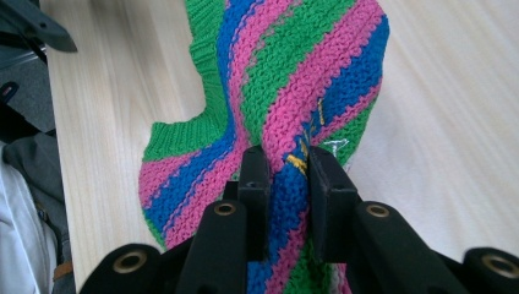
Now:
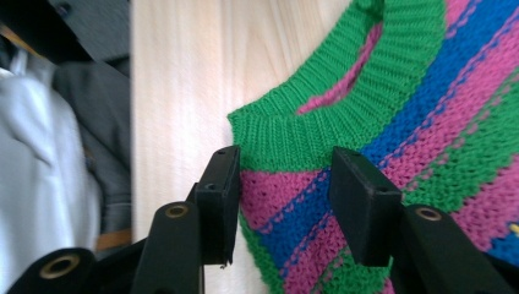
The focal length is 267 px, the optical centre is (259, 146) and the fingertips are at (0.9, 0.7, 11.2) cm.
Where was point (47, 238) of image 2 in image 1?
[12, 277]
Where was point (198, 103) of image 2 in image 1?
[103, 154]
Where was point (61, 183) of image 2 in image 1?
[19, 234]
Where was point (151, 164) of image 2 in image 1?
[78, 205]
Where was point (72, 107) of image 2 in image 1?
[22, 173]
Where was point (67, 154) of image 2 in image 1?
[23, 211]
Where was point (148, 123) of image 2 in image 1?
[72, 172]
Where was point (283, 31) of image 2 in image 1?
[150, 96]
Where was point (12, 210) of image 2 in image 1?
out of view
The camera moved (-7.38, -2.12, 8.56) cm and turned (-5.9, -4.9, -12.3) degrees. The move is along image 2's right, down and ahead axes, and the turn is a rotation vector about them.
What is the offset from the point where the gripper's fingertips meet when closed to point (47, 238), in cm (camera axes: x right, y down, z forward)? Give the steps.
Match in image 1: (12, 277)
Lens distortion: small
Without the rotation = (12, 277) rotated by (5.9, 4.9, 12.3) degrees = (42, 190)
Disparity in y = 190 - 238 = -48 px
Pixels from centre = 190 - 146 = 44 px
Depth = (focal length * move down - pixels from centre * move ahead) / disparity = (267 * (-2.12) - 44 * 8.56) / (-48) = (-566.04 - 376.64) / (-48) = -942.68 / (-48) = 19.6 cm
Right of the camera = (x - centre x) * depth / focal length = (47 - 259) * 19.6 / 267 = -15.6 cm
Down from the camera = (y - centre y) * depth / focal length = (238 - 146) * 19.6 / 267 = 6.8 cm
From the fingertips = (right, down, depth) - fingertips = (-15.6, 6.8, 19.6) - (0.9, 0.7, 11.2) = (-16.5, 6.1, 8.4) cm
Is that point where the fingertips would close? no
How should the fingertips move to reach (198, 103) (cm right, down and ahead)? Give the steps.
Match in image 1: (103, 154)
Lens distortion: small
Without the rotation = (103, 154) rotated by (5.9, 4.9, 12.3) degrees = (136, 97)
Disparity in x = 136 - 198 = -62 px
Pixels from centre = 136 - 259 = -123 px
Depth = (focal length * move right - pixels from centre * move ahead) / disparity = (267 * (-7.38) - (-123) * 8.56) / (-62) = (-1970.46 - (-1052.88)) / (-62) = -917.58 / (-62) = 14.8 cm
Right of the camera = (x - centre x) * depth / focal length = (198 - 259) * 14.8 / 267 = -3.4 cm
Down from the camera = (y - centre y) * depth / focal length = (103 - 146) * 14.8 / 267 = -2.4 cm
From the fingertips = (right, down, depth) - fingertips = (-3.4, -2.4, 14.8) - (0.9, 0.7, 11.2) = (-4.3, -3.1, 3.6) cm
Is that point where the fingertips would close? no
